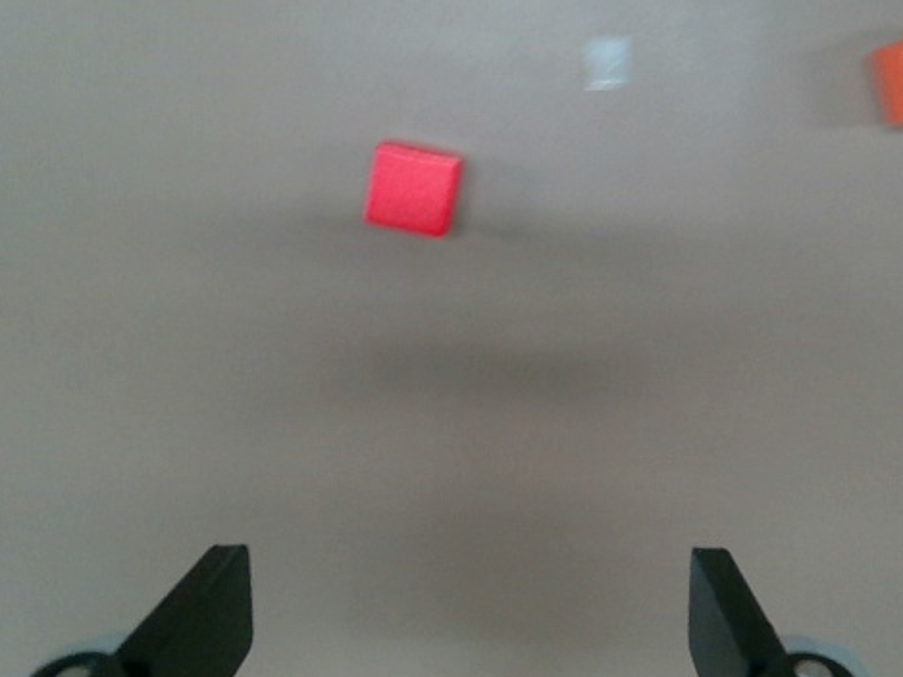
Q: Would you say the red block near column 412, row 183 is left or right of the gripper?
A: Left.
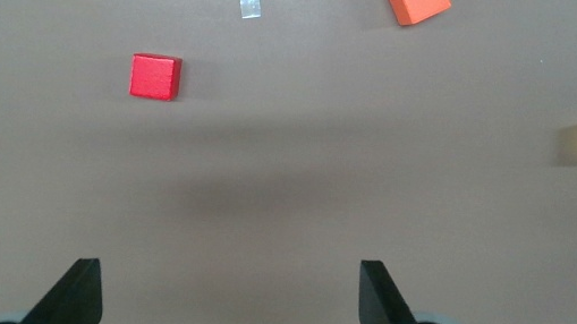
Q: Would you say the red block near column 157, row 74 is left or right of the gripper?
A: Left.
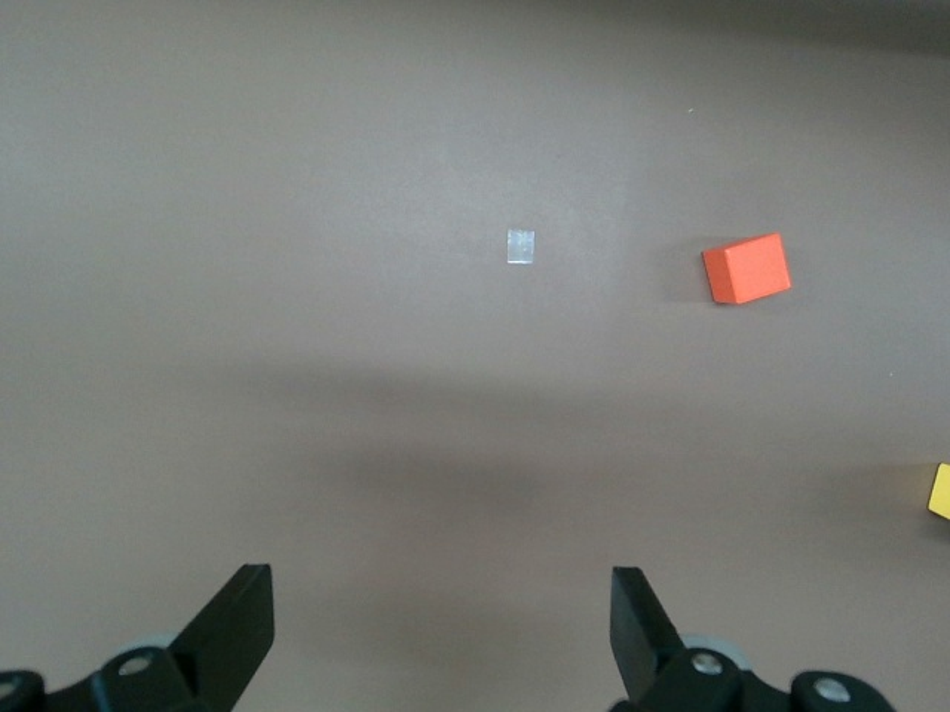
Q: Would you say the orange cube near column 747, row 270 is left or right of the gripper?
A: Right.
